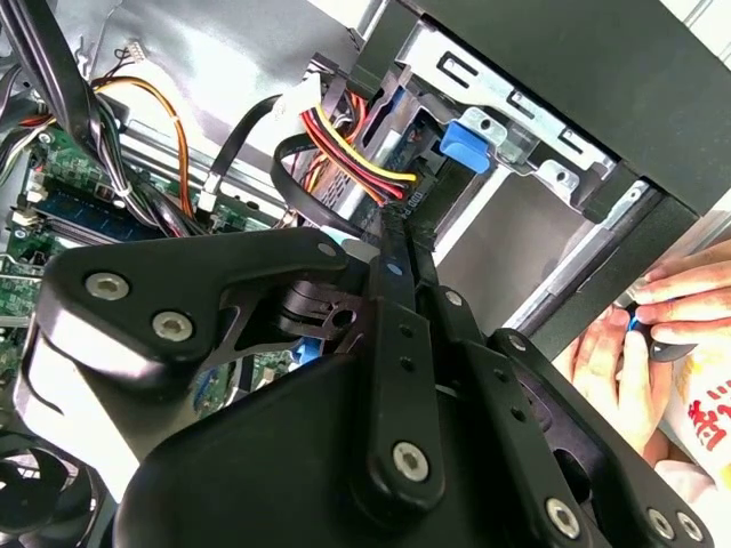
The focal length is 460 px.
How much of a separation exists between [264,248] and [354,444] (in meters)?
0.049

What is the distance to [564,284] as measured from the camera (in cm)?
17.2

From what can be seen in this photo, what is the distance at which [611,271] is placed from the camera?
0.538 ft

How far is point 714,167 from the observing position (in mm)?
145

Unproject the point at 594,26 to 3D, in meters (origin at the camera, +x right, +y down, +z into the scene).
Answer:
(0.062, -0.065, 0.120)

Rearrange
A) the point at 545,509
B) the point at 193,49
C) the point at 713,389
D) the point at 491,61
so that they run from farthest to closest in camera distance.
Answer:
the point at 713,389
the point at 193,49
the point at 491,61
the point at 545,509

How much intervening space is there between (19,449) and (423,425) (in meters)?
0.375

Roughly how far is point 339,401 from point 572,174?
0.125 meters

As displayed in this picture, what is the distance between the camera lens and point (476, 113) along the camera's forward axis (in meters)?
0.143

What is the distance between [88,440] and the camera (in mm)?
69

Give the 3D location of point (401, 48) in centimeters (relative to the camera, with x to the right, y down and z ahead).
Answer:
(1.0, -6.0, 12.1)

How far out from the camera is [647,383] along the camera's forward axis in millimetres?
374

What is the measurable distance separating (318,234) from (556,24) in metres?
0.084

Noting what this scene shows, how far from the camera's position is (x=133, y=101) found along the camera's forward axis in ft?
0.888

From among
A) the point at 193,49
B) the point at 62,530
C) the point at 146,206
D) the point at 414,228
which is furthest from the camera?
the point at 62,530

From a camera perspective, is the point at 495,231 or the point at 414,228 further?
the point at 495,231

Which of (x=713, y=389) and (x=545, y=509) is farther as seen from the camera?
(x=713, y=389)

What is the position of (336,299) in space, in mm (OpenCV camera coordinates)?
(-7, 7, 110)

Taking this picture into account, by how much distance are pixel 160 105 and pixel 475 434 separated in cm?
27.3

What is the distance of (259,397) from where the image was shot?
0.071m

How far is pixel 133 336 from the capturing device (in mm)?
65

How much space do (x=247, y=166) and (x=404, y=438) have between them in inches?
10.58
